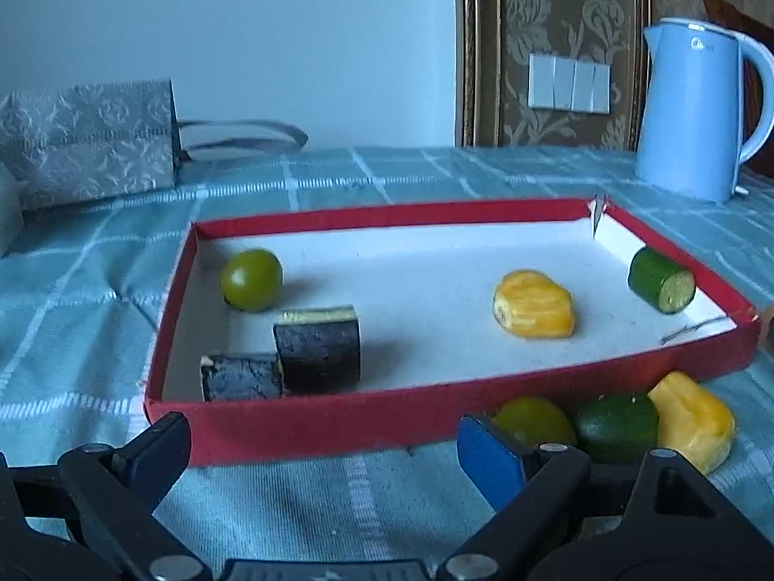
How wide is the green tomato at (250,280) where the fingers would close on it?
3.4 centimeters
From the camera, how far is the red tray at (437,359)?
24.3 centimeters
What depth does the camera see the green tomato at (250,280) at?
27.2 centimeters
